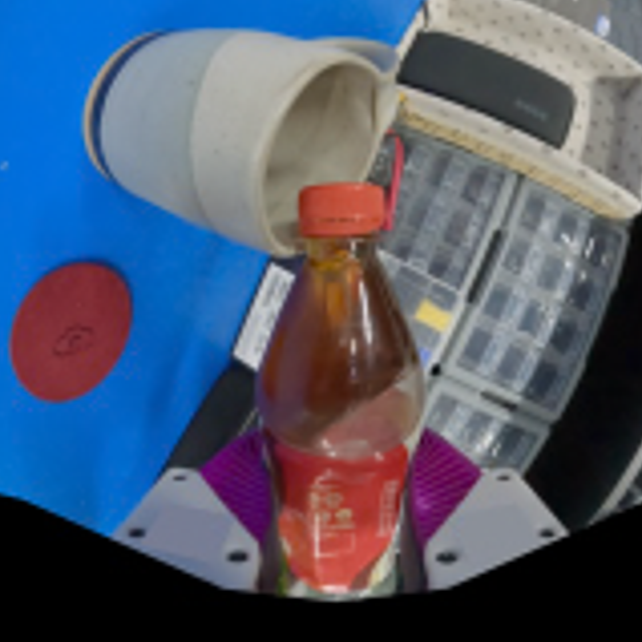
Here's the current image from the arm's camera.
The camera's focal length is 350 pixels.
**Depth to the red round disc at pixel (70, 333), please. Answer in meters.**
0.153 meters.

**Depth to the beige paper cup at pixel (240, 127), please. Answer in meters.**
0.075 meters.

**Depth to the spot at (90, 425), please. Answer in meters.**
0.193 meters.

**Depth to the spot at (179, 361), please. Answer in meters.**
0.269 meters.

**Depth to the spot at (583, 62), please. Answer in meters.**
0.286 meters.

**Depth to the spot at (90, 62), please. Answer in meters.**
0.087 meters.

